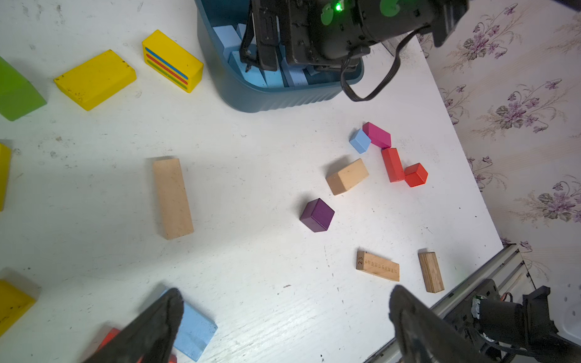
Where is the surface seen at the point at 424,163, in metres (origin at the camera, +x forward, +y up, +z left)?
(0.475, 0.038, -0.299)

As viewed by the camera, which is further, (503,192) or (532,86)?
(503,192)

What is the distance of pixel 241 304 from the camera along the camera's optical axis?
0.226 meters

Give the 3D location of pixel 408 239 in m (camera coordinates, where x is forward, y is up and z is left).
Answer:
(0.382, -0.098, -0.212)

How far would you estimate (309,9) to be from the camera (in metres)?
0.196

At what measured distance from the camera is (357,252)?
12.54 inches

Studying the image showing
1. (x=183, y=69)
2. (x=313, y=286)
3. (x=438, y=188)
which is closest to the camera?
(x=183, y=69)

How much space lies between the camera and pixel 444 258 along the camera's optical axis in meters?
0.419

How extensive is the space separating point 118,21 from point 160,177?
19.0 cm

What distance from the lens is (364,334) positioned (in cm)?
28.9

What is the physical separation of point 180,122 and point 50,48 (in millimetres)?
132

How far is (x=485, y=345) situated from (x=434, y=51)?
2.483 feet

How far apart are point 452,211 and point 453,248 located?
79mm

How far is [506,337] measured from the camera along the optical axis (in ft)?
1.158

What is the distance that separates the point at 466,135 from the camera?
65.0cm

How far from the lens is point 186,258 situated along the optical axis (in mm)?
212

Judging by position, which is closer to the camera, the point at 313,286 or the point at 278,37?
the point at 278,37

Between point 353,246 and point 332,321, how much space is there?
9.8 cm

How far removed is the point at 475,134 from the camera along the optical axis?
633 mm

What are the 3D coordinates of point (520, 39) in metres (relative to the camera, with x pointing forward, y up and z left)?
(0.539, 0.339, -0.586)

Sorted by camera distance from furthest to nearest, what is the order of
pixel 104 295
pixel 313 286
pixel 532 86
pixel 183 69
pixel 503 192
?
pixel 503 192 → pixel 532 86 → pixel 313 286 → pixel 183 69 → pixel 104 295

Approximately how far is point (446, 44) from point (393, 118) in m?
0.436

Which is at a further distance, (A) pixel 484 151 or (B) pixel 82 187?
(A) pixel 484 151
